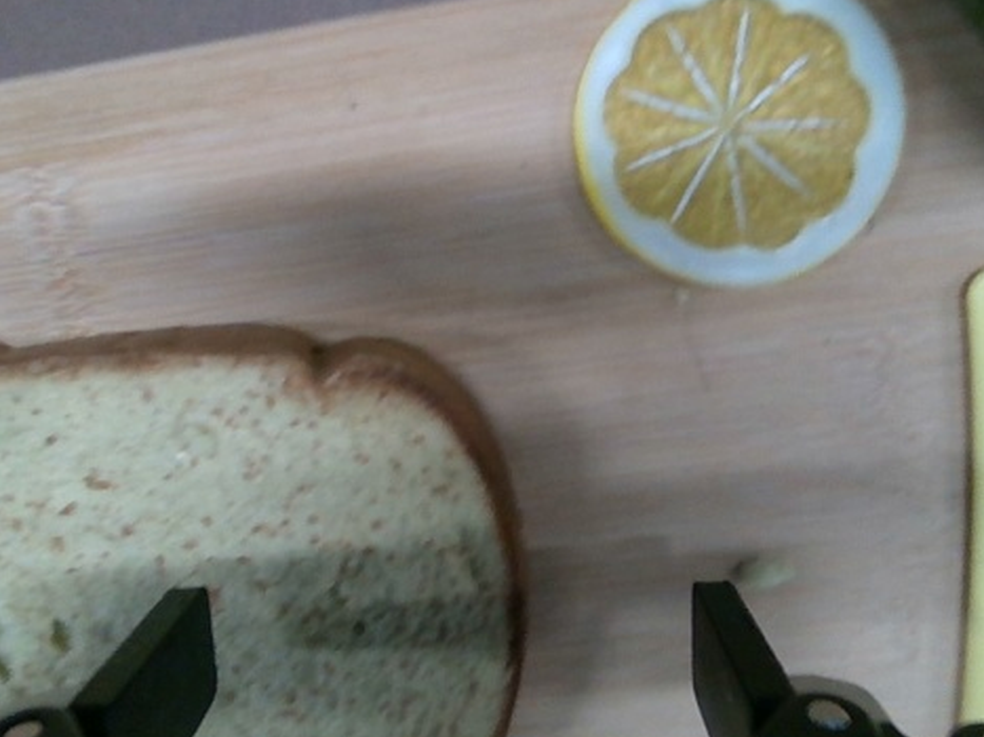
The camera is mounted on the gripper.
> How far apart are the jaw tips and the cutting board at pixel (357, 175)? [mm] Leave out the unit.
86
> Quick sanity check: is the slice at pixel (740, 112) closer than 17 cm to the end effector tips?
yes
